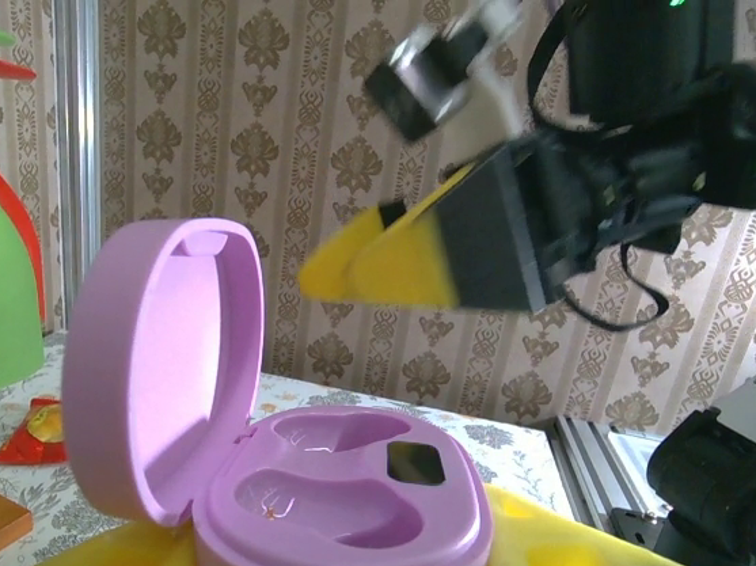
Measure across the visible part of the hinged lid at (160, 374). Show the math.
Actual size ≈ 3.8 cm
Edge pixels: (140, 519), (182, 220)
Apparent size = √((182 − 140)² + (519 − 220)²) = 302 px
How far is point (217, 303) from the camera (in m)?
0.099
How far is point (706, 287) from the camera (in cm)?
64.5
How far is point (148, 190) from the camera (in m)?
0.761
